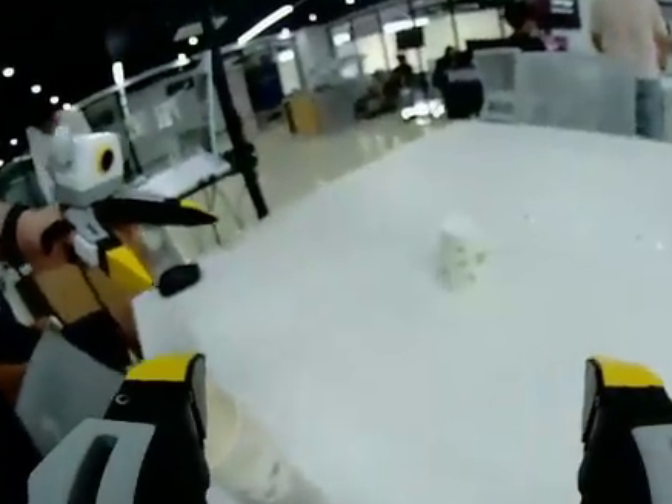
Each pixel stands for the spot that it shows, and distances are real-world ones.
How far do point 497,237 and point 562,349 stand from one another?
0.743 feet

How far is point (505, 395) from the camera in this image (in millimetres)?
247

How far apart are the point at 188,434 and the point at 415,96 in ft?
18.593

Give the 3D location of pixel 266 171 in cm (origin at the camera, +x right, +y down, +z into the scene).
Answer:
(-97.4, -108.3, 433.8)

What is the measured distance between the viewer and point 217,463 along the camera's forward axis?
16.5 cm

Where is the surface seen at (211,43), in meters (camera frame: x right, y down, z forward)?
(-0.300, -0.445, 0.581)

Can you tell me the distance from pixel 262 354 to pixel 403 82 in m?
5.474

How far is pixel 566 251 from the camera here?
0.369 m

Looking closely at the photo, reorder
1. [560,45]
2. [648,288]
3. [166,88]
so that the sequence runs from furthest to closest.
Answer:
1. [166,88]
2. [560,45]
3. [648,288]

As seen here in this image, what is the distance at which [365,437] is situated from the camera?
0.259 meters

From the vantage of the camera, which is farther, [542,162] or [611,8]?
[611,8]

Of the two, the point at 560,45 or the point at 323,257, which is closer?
the point at 323,257

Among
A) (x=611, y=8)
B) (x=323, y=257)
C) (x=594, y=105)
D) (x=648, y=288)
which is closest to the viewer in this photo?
(x=648, y=288)

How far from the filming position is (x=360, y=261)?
19.60 inches

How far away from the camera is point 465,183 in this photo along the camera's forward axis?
2.077ft

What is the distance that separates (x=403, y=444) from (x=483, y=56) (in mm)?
2216

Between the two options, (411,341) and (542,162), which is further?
(542,162)

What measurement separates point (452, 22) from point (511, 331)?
5723mm

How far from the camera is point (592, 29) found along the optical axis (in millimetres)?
1293

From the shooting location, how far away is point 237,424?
0.623 feet

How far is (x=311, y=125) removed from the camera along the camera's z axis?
5030 millimetres

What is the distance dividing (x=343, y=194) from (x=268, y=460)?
61.9 cm

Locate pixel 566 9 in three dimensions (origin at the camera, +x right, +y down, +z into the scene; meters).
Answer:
(1.879, -2.049, 1.658)
